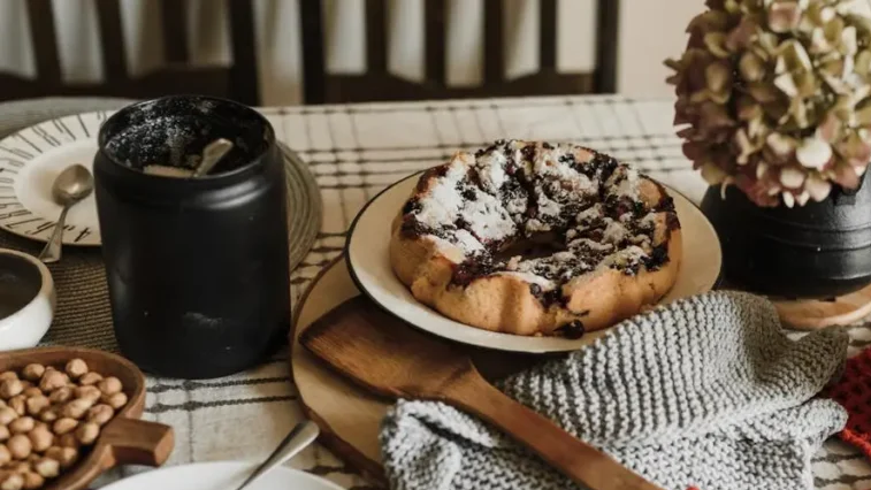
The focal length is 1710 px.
Input: Depth to the white plate at (435, 323), please.
a. 105.4 cm
b. 67.9 cm
Output: a
Input: As seen in the photo, which lies farther from the camera: the golden pastry crust at (537, 239) or the black ceramic jar at (192, 237)?
a. the golden pastry crust
b. the black ceramic jar
Output: a
Input: For this image, determine the depth of the wooden spatula at (465, 390).
a. 196.0 cm
b. 100.8 cm
Output: b
Input: How far is the point at (542, 177) beyond the point at (131, 295) as seen from the camera?
a. 7.1 cm
b. 15.5 cm
Output: b
Input: How far off is the wooden spatula at (465, 390) from the golden pastry crust at (537, 239)?
a. 34.1 cm
b. 5.0 cm
c. 9.5 cm
d. 18.0 cm
Output: d
Input: please estimate depth for the point at (58, 383)
a. 99.3 cm
b. 168.6 cm
Output: a
Input: Now find how far the white plate at (435, 323) is from the point at (542, 177).
a. 16.4 cm
b. 8.6 cm
Output: a
Input: What distance separates the black ceramic jar at (192, 237) from the point at (372, 385)?
a. 25.2 cm
b. 4.3 cm
c. 13.9 cm
d. 7.7 cm
Output: c
